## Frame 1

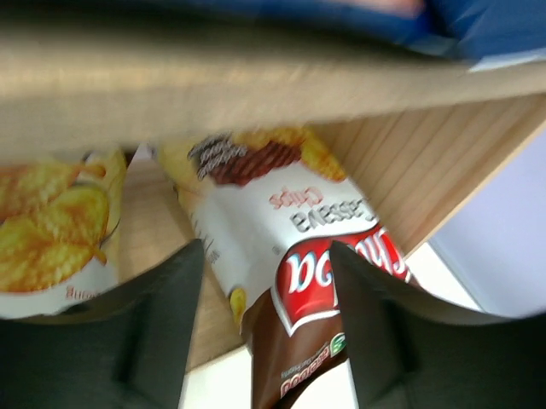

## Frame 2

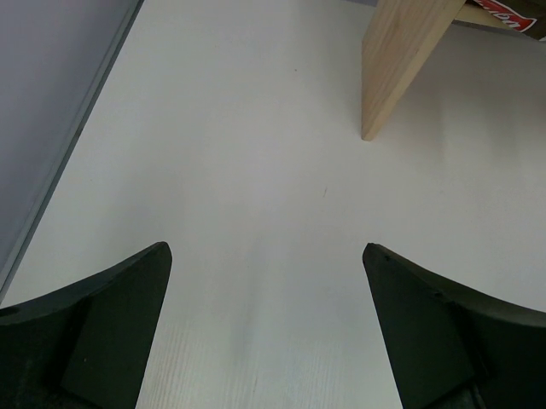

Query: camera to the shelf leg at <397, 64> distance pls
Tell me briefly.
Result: I'd say 38.3cm.
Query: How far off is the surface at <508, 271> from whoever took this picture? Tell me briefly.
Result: That's 42.7cm.
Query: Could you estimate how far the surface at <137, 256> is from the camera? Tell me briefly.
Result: 12.1cm.
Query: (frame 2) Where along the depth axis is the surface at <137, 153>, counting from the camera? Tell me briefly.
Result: 43.4cm from the camera.
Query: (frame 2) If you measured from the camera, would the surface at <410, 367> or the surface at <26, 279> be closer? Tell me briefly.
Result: Pretty sure it's the surface at <410, 367>.
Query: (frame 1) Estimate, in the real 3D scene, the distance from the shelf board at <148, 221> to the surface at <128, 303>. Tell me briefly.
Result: Best guess: 20.8cm.
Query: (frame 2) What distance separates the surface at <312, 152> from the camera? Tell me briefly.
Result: The depth is 46.3cm.
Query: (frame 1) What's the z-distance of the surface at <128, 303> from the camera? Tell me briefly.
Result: Maybe 7.9cm.
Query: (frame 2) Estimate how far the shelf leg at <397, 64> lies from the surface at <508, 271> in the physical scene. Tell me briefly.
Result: The distance is about 30.0cm.
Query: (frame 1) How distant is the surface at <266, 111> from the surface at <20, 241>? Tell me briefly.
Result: It comes to 16.3cm.
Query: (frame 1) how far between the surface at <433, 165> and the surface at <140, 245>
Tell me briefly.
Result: It's about 22.6cm.
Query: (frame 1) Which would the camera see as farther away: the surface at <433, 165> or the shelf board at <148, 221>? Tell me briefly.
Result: Looks like the shelf board at <148, 221>.
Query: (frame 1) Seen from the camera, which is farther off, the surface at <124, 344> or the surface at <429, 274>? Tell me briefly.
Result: The surface at <429, 274> is farther.
